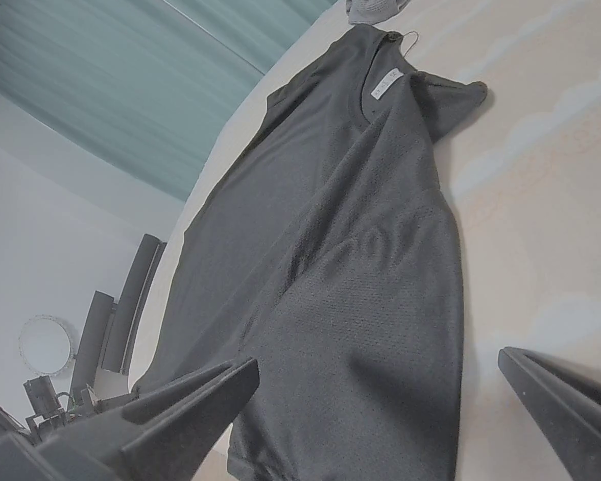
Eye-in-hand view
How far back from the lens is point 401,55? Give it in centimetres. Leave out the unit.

19.8

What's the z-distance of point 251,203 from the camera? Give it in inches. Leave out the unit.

13.2

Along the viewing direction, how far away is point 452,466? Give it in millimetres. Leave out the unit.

65

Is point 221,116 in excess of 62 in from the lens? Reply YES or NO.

YES

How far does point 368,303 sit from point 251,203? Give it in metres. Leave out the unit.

0.248

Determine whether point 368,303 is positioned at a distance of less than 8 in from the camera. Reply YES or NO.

YES

